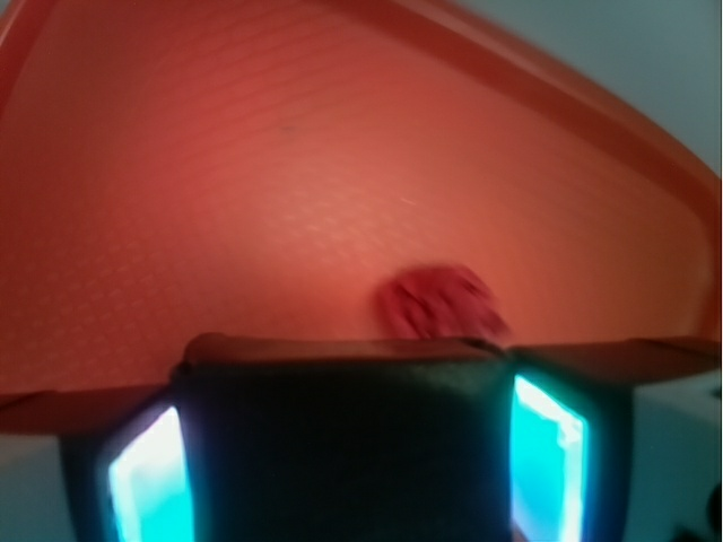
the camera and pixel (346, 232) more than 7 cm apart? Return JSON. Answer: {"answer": true}
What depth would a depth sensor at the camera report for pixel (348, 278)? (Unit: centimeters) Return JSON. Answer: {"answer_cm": 15.5}
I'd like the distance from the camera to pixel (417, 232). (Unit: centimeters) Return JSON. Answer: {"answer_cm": 15.8}
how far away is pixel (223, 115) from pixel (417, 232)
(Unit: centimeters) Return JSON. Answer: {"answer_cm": 9.1}
